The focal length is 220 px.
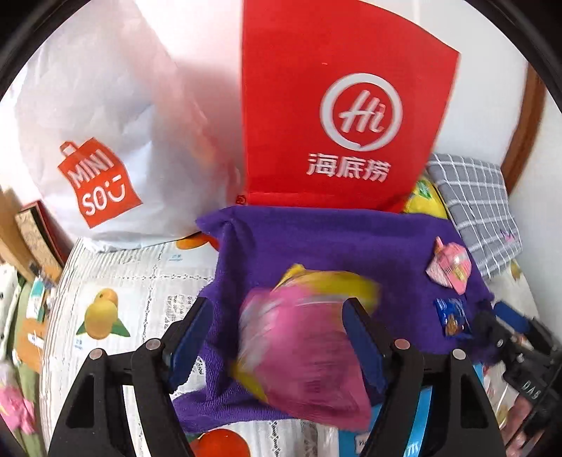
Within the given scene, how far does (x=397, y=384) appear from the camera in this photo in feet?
0.17

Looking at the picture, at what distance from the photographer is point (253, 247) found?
0.24 meters

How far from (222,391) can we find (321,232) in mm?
201

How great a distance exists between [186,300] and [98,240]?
155 mm

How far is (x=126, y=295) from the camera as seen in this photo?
0.20 metres

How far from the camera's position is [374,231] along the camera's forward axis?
0.26 metres

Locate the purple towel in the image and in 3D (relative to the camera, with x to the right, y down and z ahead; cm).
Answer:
(351, 239), at (9.3, -0.6, 26.0)

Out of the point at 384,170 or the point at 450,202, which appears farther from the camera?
the point at 450,202

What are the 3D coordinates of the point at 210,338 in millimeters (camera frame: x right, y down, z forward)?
(-50, 71, 145)

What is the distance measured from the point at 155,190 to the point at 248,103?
11.5 centimetres

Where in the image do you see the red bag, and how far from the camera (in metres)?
(337, 105), 0.161 metres

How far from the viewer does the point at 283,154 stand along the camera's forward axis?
202 millimetres

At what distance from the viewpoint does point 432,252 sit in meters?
0.25

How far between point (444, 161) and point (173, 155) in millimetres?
412

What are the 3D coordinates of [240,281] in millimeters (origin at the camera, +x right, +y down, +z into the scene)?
(-36, 36, 209)

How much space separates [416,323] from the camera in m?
0.19

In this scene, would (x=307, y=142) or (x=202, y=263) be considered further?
(x=202, y=263)

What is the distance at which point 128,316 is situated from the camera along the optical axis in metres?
0.18

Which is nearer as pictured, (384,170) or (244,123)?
(244,123)
